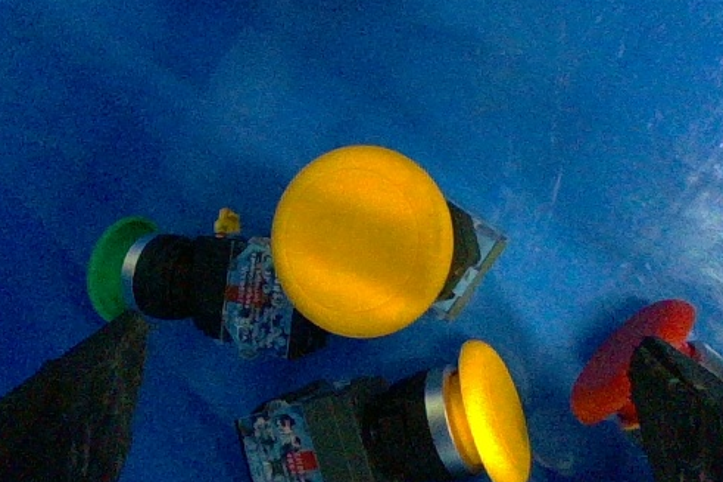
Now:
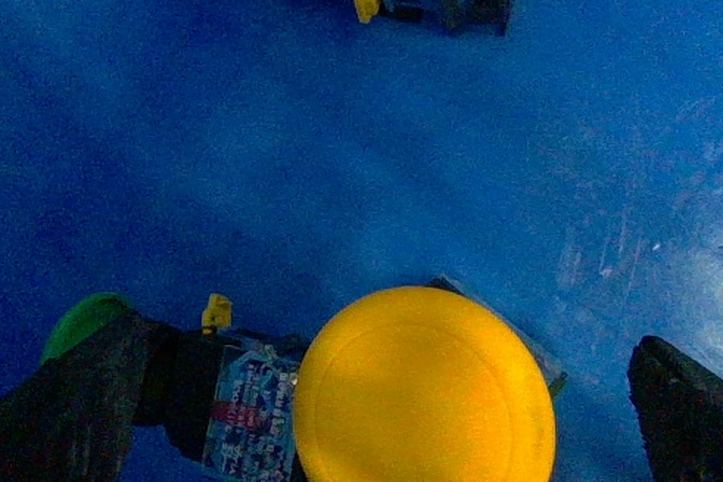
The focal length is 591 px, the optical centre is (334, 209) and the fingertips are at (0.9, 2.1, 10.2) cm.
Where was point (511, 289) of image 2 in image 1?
[466, 182]
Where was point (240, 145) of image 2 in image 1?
[240, 90]
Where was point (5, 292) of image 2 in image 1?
[58, 237]
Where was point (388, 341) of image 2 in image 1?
[333, 184]
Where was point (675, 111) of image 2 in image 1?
[592, 19]
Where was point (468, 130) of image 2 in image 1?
[425, 55]
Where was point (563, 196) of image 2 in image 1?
[503, 101]
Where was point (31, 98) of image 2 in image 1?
[63, 73]
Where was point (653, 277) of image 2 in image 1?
[579, 158]
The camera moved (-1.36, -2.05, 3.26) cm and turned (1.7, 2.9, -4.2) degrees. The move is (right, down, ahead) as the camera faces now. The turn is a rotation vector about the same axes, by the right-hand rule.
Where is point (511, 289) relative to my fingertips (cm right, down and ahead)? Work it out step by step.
Same point in image 1: (466, 182)
Lens distortion: small
Corrected for the turn = (466, 182) rotated by (-1.7, -2.9, 4.2) degrees = (436, 208)
Shift in y = 208 - 289 = -81 px
Pixels from centre = 208 - 209 = -1 px
Depth = (focal length * move down - pixels from centre * move ahead) / shift = (591 * (-2.05) - (-1) * 3.26) / (-81) = (-1211.55 - (-3.26)) / (-81) = -1208.29 / (-81) = 14.9 cm
Right of the camera = (x - centre x) * depth / focal length = (511 - 334) * 14.9 / 591 = 4.5 cm
Down from the camera = (y - centre y) * depth / focal length = (289 - 209) * 14.9 / 591 = 2.0 cm
Offset = (right, down, depth) - fingertips = (4.5, 2.0, 14.9) - (0.9, 2.1, 10.2) = (3.6, -0.1, 4.7) cm
Between the fingers? no
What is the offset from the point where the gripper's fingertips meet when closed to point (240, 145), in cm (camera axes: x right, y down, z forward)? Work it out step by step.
Same point in image 1: (240, 90)
Lens distortion: small
Corrected for the turn = (240, 90) rotated by (-1.7, -2.9, 4.2) degrees = (218, 99)
Shift in y = 99 - 145 = -46 px
Pixels from centre = 99 - 209 = -110 px
Depth = (focal length * move down - pixels from centre * move ahead) / shift = (591 * (-2.05) - (-110) * 3.26) / (-46) = (-1211.55 - (-358.6)) / (-46) = -852.95 / (-46) = 18.5 cm
Right of the camera = (x - centre x) * depth / focal length = (240 - 334) * 18.5 / 591 = -2.9 cm
Down from the camera = (y - centre y) * depth / focal length = (145 - 209) * 18.5 / 591 = -2.0 cm
Offset = (right, down, depth) - fingertips = (-2.9, -2.0, 18.5) - (0.9, 2.1, 10.2) = (-3.8, -4.1, 8.3) cm
Between the fingers? no
